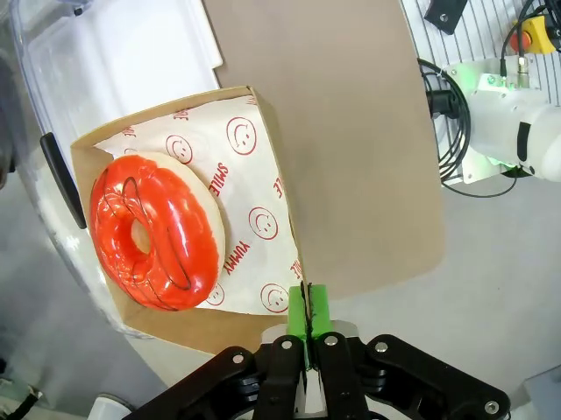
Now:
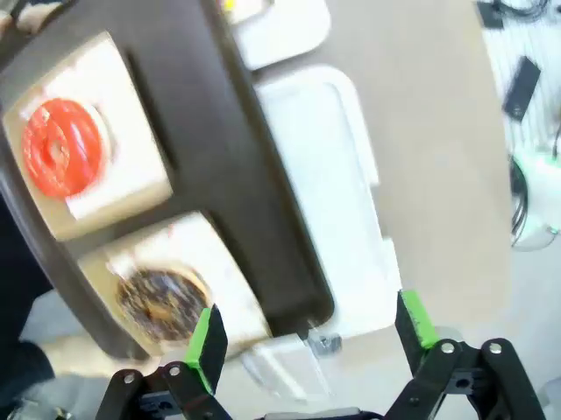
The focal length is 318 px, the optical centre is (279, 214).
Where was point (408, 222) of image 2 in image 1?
[278, 124]
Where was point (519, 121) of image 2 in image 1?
[451, 31]
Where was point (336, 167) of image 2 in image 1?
[181, 59]
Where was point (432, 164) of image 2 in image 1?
[301, 50]
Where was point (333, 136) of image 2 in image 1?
[177, 26]
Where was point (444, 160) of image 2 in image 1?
[317, 45]
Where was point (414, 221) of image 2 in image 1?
[285, 123]
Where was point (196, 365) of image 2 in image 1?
on the gripper
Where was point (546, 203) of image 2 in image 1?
[492, 125]
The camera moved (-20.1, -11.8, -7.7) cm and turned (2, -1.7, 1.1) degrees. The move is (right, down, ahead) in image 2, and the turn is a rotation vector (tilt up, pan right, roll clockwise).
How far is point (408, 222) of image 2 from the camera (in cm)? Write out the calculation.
Match in image 1: (278, 124)
Lens distortion: too large to triangulate
Depth ≈ 48.6 cm
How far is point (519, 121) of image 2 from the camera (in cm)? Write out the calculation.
Match in image 1: (451, 31)
Lens distortion: too large to triangulate
Depth ≈ 52.3 cm
